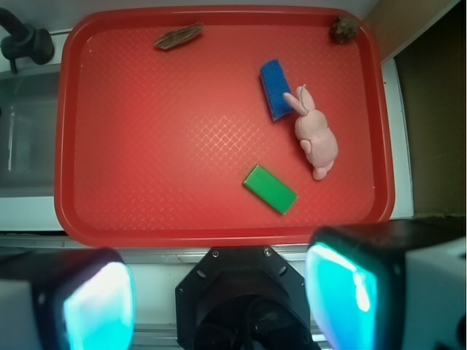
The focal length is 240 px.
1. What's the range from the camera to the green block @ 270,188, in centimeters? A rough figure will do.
It's roughly 29cm from the lens.
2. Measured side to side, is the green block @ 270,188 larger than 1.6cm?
Yes
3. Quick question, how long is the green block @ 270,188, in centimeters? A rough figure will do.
Around 6cm, longest side.
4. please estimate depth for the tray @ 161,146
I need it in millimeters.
About 295mm.
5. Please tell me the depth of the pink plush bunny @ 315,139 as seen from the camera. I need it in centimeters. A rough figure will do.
About 27cm from the camera.
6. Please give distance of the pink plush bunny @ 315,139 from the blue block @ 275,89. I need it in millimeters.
Approximately 80mm.
